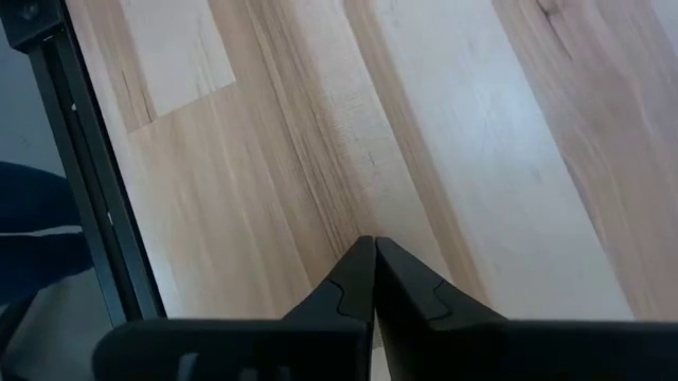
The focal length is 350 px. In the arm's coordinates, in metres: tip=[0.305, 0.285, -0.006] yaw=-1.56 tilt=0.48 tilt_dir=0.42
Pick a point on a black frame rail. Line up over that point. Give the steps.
Black frame rail: pixel (91, 201)
Spot straight below the gripper: (379, 251)
Error right in the picture ≈ -0.110 m
Error up in the picture ≈ 0.017 m
Picture right, in the arm's axes = (cos(yaw), sin(yaw)) = (cos(-1.56), sin(-1.56)) = (0.011, -1.000)
Picture up, in the arm's axes = (-sin(yaw), cos(yaw)) = (1.000, 0.011)
Move = error right × picture right + error up × picture up = -0.110 × (0.011, -1.000) + 0.017 × (1.000, 0.011) = (0.016, 0.110) m
Goal = tip + move = (0.305, 0.285) + (0.016, 0.110) = (0.321, 0.395) m
Length of the move = √(0.016² + 0.110²) = 0.111 m
Lined up before the move (within 0.02 m)? 0.111 ≥ 0.02, so no
